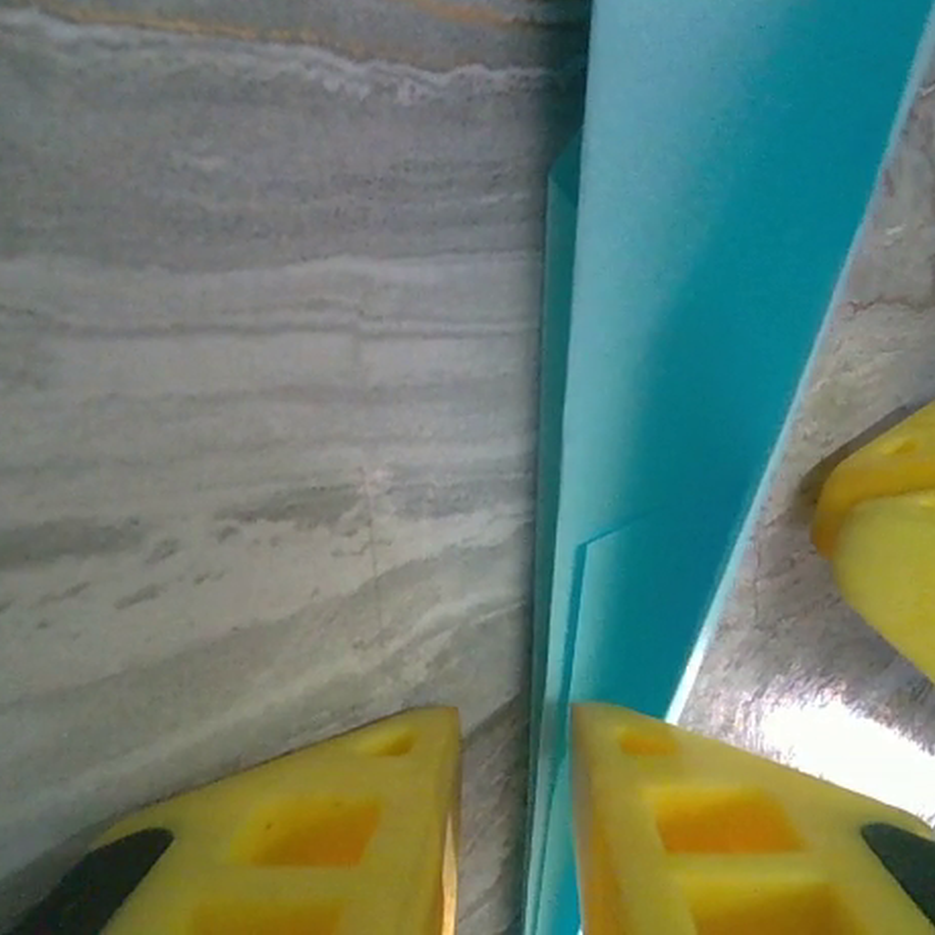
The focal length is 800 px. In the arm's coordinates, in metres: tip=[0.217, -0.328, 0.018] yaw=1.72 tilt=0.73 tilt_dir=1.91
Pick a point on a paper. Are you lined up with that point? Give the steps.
Paper: pixel (716, 263)
Where the gripper would land if lowered vertically: (482, 725)
Gap right in the image ≈ 0.029 m
Gap up in the image ≈ 0.053 m
Image right, in the arm's axes = (cos(yaw), sin(yaw)) = (cos(1.72), sin(1.72)) = (-0.149, 0.989)
Image up, in the arm's axes = (-sin(yaw), cos(yaw)) = (-0.989, -0.149)
Move = gap right * image right + gap up * image up = 0.029 * (-0.149, 0.989) + 0.053 * (-0.989, -0.149) = (-0.057, 0.021) m
Goal = tip + move = (0.217, -0.328) + (-0.057, 0.021) = (0.160, -0.307) m
Length of the move = sqrt((-0.057)^2 + 0.021^2) = 0.061 m
Lined up (within 0.02 m)? 0.061 >= 0.02, so no
